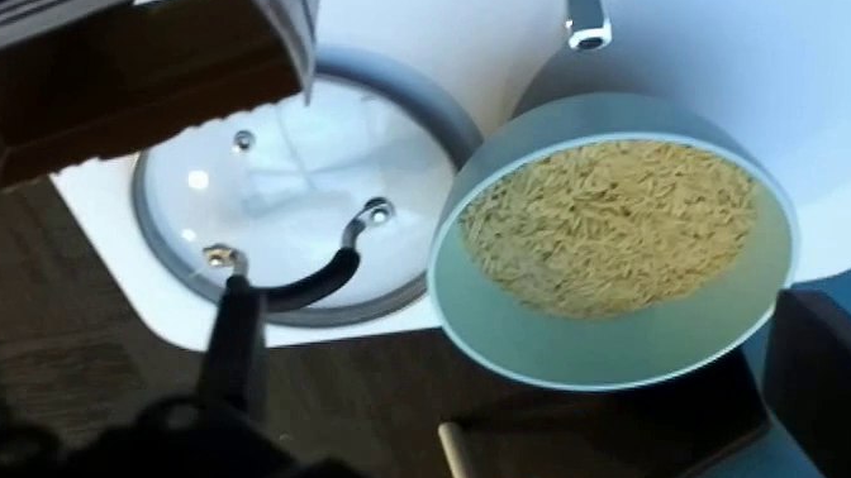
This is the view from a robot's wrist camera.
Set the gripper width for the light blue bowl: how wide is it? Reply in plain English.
15.0 cm wide.
